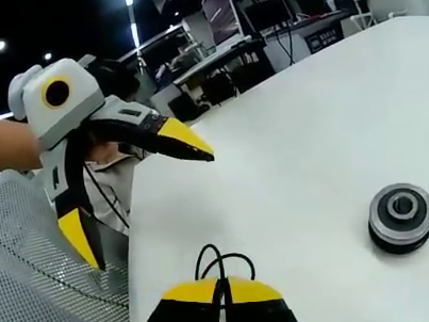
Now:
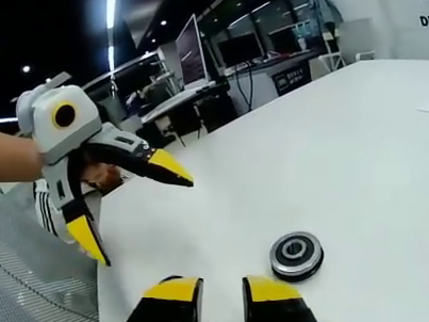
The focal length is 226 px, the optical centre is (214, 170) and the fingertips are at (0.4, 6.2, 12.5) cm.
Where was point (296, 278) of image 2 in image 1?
[403, 248]
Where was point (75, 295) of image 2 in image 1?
[110, 274]
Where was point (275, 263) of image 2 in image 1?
[377, 225]
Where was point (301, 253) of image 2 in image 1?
[412, 212]
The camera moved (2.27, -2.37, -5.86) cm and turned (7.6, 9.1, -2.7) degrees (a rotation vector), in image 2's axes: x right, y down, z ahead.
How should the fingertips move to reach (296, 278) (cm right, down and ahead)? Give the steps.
In image 1: (403, 248)
Lens distortion: too large to triangulate
Depth ≈ 14.8 cm
Right of the camera ≈ 6.2 cm
Down from the camera ≈ 8.1 cm
Offset = (right, down, depth) - fingertips = (6.2, 8.1, 14.8) - (0.4, 6.2, 12.5) = (5.8, 1.9, 2.3) cm
Between the fingers? no
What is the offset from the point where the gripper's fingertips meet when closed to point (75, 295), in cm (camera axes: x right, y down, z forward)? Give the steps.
In image 1: (110, 274)
Lens distortion: too large to triangulate
Depth ≈ 20.4 cm
Right of the camera ≈ -16.9 cm
Down from the camera ≈ 15.1 cm
Offset = (right, down, depth) - fingertips = (-16.9, 15.1, 20.4) - (0.4, 6.2, 12.5) = (-17.3, 8.9, 7.9) cm
Between the fingers? no
